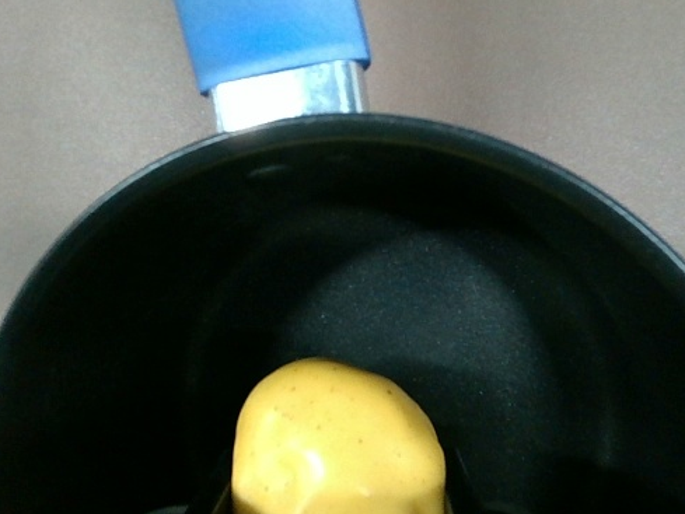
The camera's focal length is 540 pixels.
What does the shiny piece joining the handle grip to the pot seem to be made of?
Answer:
It seems to be made of metal.
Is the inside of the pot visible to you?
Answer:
Yes, it is.
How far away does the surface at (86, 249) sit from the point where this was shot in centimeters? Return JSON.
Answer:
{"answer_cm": 11.5}
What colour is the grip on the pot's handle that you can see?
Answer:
The grip on the handle is blue.
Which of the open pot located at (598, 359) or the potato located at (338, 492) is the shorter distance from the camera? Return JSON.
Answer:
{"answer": "potato"}
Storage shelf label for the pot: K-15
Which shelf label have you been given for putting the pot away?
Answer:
The pot should go on the shelf labelled K-15.
